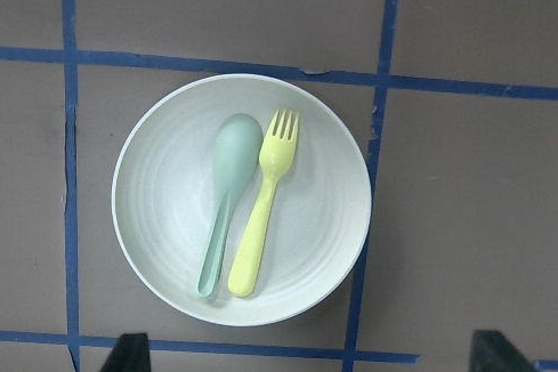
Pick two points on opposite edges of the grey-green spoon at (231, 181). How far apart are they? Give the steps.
True span ≈ 14.3 cm
Endpoints: (213, 292), (243, 114)
Span in pixels = √((243 - 213)² + (292 - 114)²) = 181 px
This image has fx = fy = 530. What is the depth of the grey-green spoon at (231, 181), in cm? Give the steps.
Distance = focal length · true span / span in pixels = 530 · 14.3 / 181 = 41.9 cm
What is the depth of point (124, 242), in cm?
40.5
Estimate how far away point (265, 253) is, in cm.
44.2
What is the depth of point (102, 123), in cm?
41.3
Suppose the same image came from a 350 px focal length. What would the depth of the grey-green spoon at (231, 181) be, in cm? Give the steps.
Distance = focal length · true span / span in pixels = 350 · 14.3 / 181 = 27.7 cm
